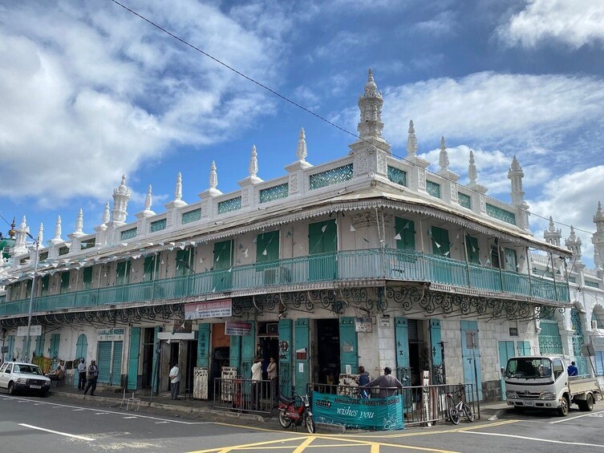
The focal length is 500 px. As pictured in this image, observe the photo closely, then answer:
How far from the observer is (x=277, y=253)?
17.8 m

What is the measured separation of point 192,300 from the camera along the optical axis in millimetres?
18350

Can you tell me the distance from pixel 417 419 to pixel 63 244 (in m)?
25.7

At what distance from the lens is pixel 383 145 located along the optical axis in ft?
54.1

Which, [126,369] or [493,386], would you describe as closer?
[493,386]

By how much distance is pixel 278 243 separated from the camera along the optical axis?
58.5ft

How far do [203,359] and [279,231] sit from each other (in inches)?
235

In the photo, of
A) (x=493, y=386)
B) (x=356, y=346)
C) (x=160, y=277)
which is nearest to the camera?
(x=356, y=346)

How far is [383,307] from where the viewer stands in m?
14.8

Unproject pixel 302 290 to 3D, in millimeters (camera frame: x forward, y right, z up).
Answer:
(15102, 0, -1920)

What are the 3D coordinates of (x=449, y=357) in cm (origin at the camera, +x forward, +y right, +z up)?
(1714, 500, -446)

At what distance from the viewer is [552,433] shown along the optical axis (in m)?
11.8

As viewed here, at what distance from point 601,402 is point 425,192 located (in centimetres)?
1112

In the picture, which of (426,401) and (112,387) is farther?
(112,387)

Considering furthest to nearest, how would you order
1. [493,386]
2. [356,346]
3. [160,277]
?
[160,277] > [493,386] > [356,346]

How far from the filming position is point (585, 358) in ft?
86.3

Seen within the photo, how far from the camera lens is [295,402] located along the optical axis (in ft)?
41.5

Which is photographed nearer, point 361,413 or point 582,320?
point 361,413

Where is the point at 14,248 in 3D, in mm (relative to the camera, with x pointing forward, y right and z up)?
(39825, -22797, -1715)

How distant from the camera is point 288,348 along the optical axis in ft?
54.1

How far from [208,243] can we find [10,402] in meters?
9.07

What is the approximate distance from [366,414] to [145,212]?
17.0 meters

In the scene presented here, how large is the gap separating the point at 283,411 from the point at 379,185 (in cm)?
731
